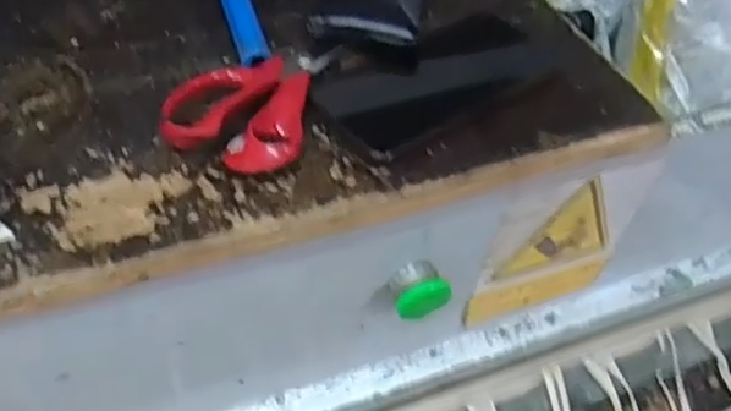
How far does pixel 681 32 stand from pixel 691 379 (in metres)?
0.326

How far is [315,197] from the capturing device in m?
0.413

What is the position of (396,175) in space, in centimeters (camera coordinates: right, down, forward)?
(1.8, -1.7, 43.0)

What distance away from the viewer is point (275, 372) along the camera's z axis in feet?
2.098

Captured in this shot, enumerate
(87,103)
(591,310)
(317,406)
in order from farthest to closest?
1. (591,310)
2. (317,406)
3. (87,103)

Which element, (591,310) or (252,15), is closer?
(252,15)

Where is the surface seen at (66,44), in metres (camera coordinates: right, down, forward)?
(-0.204, -0.110, 0.496)

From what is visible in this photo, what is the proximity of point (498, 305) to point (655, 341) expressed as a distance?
0.195 metres

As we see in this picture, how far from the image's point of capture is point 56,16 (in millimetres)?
516

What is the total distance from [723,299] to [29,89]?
24.71 inches

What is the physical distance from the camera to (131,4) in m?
0.530

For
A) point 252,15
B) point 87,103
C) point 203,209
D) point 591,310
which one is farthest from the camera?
point 591,310

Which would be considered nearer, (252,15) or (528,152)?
(528,152)

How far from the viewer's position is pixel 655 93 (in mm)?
585

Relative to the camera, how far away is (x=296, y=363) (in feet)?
2.111

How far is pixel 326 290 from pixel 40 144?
29.4 cm

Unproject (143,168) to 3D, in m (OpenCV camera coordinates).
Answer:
(-0.127, -0.021, 0.419)

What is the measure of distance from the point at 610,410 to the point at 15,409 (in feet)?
1.623

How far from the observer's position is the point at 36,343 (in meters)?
0.572

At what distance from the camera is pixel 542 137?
46.2cm

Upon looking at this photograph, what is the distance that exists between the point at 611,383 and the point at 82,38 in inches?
20.32

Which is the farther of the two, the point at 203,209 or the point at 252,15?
the point at 252,15

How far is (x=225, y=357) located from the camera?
2.066ft
